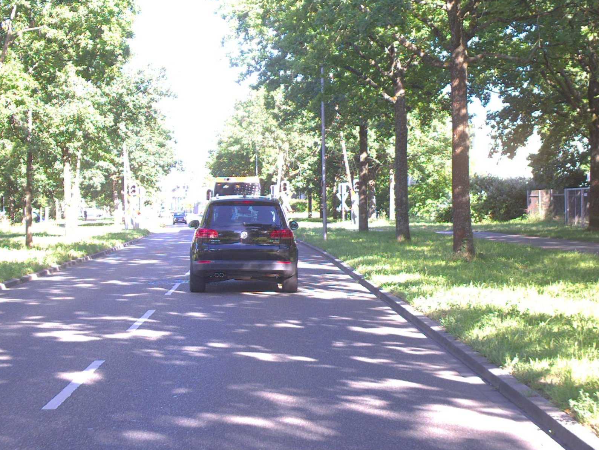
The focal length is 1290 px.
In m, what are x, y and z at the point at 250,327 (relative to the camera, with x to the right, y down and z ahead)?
(-0.60, 1.25, 15.78)

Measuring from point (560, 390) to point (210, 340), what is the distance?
5.64 meters

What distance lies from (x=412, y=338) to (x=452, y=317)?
4.12 feet

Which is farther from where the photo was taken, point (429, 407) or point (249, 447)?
point (429, 407)

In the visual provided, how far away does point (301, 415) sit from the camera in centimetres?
927

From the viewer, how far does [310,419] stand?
9.19m

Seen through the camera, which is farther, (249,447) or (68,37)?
(68,37)

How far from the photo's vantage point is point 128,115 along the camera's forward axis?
58.7 meters

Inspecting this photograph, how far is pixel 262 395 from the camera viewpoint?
33.9 ft

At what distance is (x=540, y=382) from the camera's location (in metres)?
10.2

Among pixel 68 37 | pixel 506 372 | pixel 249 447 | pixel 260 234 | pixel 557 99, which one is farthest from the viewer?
pixel 557 99

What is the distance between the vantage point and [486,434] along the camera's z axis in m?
8.65

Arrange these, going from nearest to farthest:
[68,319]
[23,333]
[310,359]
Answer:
[310,359] < [23,333] < [68,319]

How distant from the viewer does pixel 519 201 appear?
6970 cm

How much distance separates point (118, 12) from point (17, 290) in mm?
10931

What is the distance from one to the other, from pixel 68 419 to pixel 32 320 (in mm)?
8506

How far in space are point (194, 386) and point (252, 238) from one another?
9.92 metres

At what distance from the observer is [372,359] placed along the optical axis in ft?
41.8

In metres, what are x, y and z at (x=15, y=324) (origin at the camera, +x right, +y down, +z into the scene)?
(-3.70, 1.28, 16.78)

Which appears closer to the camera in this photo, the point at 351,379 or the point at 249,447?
the point at 249,447

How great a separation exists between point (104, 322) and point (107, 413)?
7223 millimetres

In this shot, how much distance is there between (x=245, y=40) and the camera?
134 ft

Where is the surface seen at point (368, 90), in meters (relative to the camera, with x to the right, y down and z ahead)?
(2.17, -4.18, 40.59)
